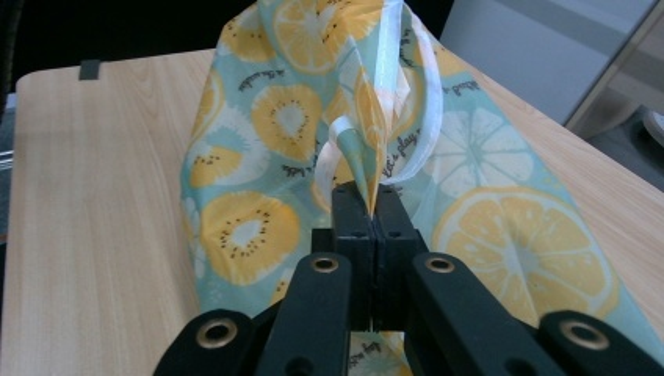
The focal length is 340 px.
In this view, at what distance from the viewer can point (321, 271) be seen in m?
0.069

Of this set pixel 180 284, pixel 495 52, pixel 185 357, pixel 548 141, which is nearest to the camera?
pixel 185 357

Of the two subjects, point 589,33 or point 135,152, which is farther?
point 589,33

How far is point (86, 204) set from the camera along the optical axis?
11.50 inches

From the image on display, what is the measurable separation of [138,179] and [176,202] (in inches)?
1.92

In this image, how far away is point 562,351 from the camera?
5.1 cm

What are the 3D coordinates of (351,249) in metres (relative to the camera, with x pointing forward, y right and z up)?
(0.080, 0.005, -0.015)

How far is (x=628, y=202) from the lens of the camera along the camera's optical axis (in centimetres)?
36.1

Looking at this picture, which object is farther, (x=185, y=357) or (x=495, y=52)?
(x=495, y=52)

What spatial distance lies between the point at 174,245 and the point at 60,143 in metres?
0.183

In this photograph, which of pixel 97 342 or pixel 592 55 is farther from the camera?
pixel 592 55

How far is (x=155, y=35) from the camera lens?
873 mm

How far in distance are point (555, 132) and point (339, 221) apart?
46.3cm

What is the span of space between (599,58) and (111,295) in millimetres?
1493

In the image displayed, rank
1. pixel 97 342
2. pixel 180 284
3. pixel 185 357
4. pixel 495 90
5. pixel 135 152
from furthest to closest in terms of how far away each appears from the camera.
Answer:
pixel 495 90 → pixel 135 152 → pixel 180 284 → pixel 97 342 → pixel 185 357

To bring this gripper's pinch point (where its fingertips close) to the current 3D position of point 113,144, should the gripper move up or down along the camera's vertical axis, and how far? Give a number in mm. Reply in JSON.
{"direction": "up", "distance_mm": 50}

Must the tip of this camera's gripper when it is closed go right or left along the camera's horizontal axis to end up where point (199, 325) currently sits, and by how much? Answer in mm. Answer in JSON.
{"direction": "left", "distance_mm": 31}

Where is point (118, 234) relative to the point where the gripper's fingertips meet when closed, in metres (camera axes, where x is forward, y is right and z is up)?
(0.163, -0.182, -0.031)

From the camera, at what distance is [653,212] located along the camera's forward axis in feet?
1.165

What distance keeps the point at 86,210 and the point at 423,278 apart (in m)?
0.317

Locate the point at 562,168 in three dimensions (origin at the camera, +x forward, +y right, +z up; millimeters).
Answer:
(390, 267, 22)

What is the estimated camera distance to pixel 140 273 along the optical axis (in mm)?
255

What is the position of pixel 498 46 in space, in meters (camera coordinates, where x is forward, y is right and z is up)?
(1.381, 0.683, 0.577)

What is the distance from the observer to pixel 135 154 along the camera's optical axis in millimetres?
340

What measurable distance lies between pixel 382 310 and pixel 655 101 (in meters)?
1.460

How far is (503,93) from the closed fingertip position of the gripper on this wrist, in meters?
0.478

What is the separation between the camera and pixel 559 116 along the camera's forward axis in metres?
1.316
